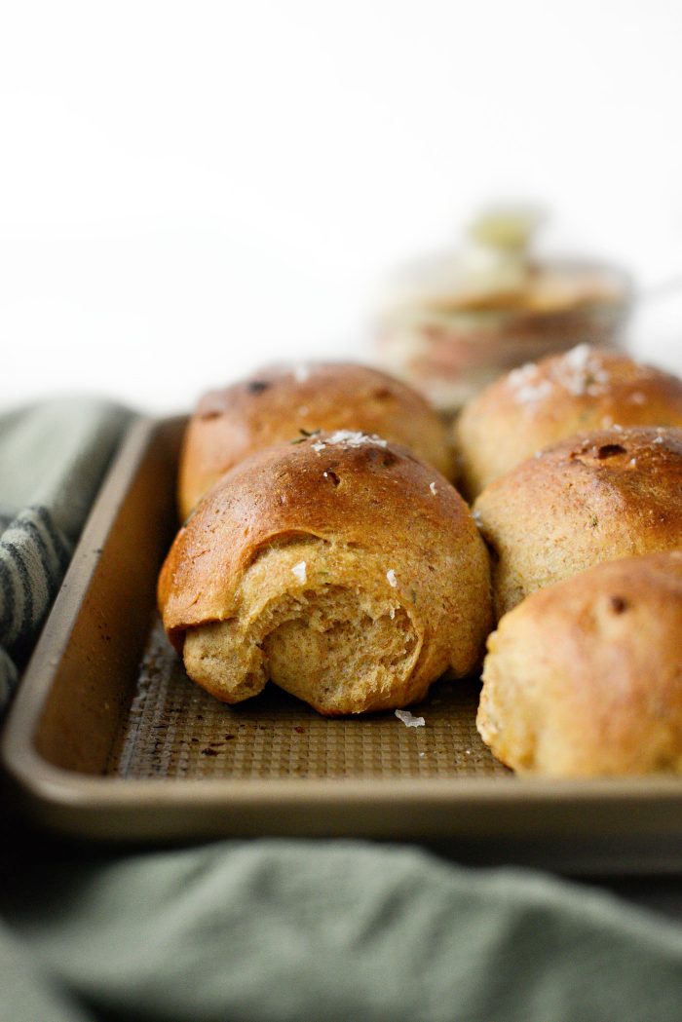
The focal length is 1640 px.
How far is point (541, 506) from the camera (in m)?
0.42
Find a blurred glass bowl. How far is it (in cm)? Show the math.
Pixel: (494, 316)
Edges: (377, 342), (631, 283)
Size in the image = sqrt((631 - 377)^2 + (342 - 283)^2) = 261 px
Physical size: about 10.6 cm
Depth = focal length * physical size / size in the image = 1640 * 10.6 / 261 = 66.6 cm
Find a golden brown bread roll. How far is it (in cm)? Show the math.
Pixel: (327, 577)
Edges: (159, 588), (487, 567)
Size in the image = sqrt((487 - 159)^2 + (588 - 567)^2) = 329 px
Physical size: about 8.3 cm
Depth = focal length * physical size / size in the image = 1640 * 8.3 / 329 = 41.4 cm
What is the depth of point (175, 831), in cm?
33.9
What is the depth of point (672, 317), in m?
0.89
